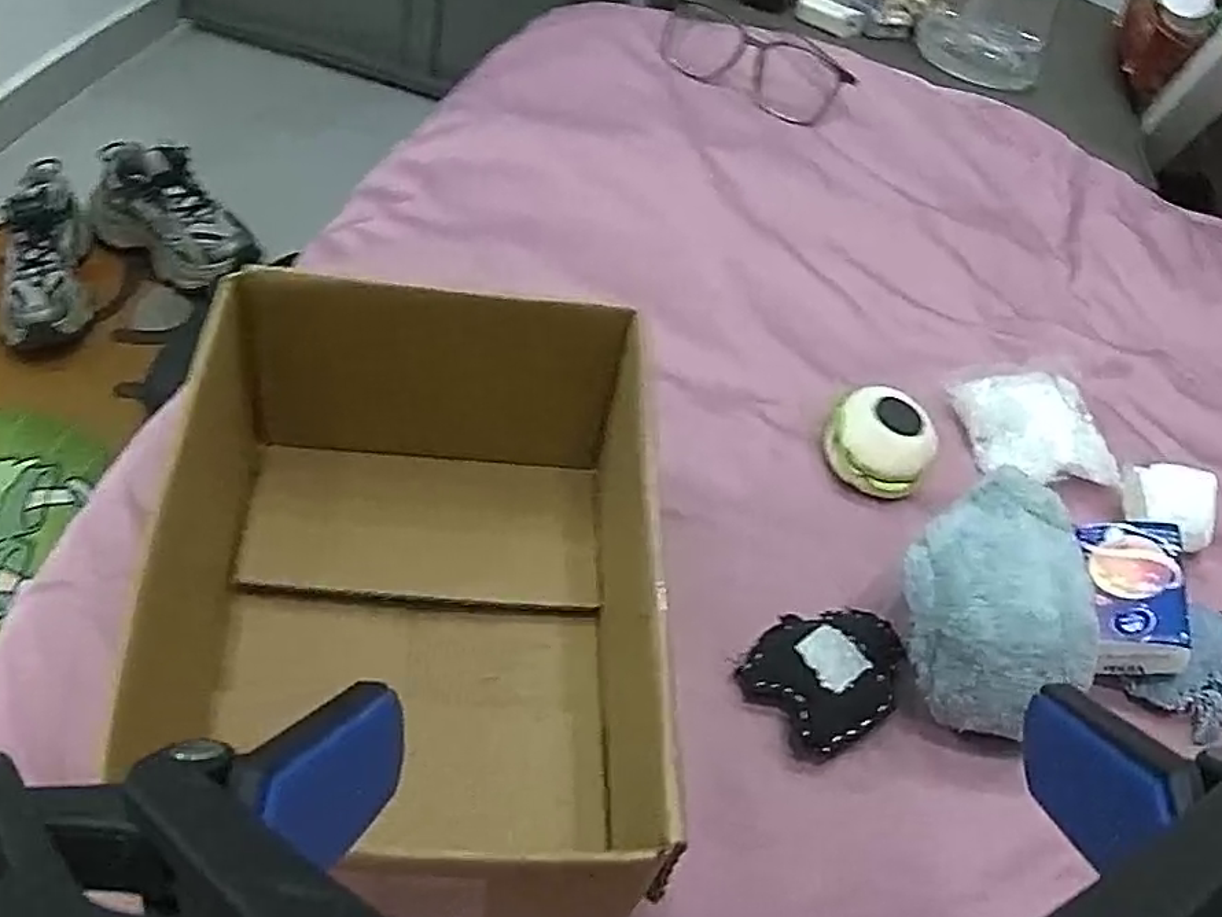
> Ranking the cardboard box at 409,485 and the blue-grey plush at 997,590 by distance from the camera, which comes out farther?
cardboard box
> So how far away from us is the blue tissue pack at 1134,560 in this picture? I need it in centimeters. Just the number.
42
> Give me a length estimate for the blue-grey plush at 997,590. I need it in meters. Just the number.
0.10
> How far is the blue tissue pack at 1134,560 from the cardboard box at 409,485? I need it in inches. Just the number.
12
